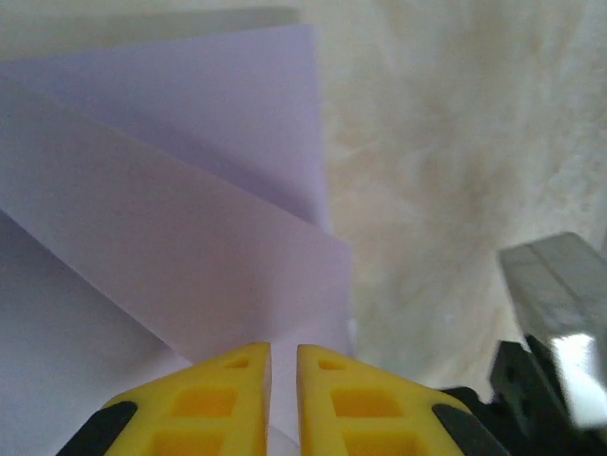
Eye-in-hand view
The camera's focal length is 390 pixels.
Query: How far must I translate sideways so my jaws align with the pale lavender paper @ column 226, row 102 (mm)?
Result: 14 mm left.
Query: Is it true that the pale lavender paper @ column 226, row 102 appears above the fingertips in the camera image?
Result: Yes.
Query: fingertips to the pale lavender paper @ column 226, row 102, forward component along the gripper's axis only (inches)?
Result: 1.0 in.
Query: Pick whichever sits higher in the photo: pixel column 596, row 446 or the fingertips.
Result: The fingertips.
